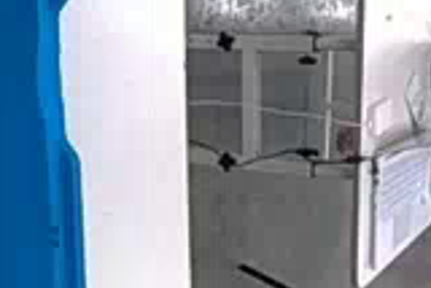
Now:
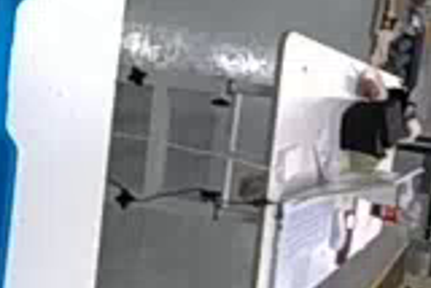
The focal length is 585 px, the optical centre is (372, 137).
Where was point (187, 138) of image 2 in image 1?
[278, 100]
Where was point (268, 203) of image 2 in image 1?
[361, 159]
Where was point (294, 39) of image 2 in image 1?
out of view
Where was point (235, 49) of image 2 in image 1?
out of view
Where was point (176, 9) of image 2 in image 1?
out of view
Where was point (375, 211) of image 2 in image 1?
out of view
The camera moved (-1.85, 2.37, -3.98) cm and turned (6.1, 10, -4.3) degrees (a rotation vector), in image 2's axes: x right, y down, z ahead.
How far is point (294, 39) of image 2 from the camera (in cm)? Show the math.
In image 1: out of view, so can't triangulate
Depth by eye: about 113.2 cm
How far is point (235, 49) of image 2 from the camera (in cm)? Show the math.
In image 1: out of view, so can't triangulate
Depth by eye: about 245.6 cm
